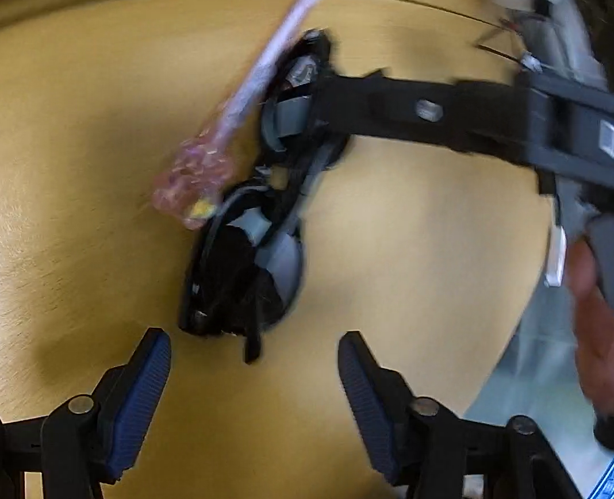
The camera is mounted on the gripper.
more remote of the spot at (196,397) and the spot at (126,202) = The spot at (196,397)
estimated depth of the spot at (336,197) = 7 in
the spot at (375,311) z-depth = 8 in
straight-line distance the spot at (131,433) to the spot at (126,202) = 3 in
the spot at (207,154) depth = 5 in
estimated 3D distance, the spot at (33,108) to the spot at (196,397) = 5 in
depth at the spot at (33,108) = 3 in
